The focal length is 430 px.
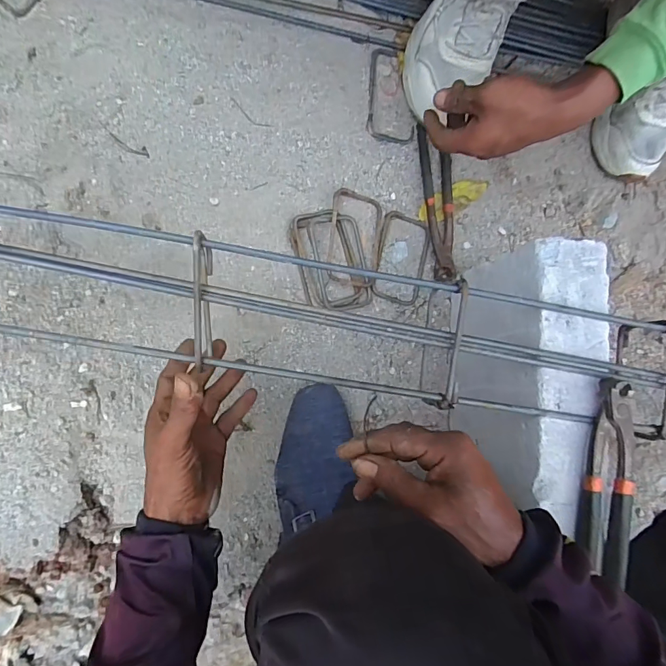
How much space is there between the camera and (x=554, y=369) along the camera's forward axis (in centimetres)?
40.5

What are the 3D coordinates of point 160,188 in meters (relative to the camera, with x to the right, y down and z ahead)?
(-0.210, -0.175, 0.523)

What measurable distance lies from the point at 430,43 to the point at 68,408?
630mm

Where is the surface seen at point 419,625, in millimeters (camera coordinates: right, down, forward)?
(29, 98, 141)

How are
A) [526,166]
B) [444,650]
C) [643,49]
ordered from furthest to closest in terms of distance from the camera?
[526,166]
[643,49]
[444,650]

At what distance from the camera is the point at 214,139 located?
537 millimetres

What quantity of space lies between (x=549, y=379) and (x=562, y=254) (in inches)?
4.71

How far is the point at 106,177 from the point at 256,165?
0.582 feet

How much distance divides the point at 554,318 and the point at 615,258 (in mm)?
351

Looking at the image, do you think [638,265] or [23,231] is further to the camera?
[638,265]

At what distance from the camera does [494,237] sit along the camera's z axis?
24.56 inches

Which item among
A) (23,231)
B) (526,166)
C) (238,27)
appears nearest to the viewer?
(23,231)

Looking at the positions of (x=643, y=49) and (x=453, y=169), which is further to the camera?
(x=453, y=169)

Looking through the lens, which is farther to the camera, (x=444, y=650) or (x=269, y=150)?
(x=269, y=150)

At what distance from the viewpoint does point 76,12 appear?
52.1 cm

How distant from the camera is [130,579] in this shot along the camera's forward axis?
313mm

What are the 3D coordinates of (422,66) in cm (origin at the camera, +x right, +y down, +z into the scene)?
(11.5, -34.0, 55.9)

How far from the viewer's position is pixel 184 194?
52.6 cm

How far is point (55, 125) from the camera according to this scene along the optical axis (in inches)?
19.91

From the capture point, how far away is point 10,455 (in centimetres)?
48.0

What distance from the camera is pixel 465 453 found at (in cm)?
28.8

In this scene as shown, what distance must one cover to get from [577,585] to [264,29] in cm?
66.1

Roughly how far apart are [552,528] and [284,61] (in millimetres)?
591
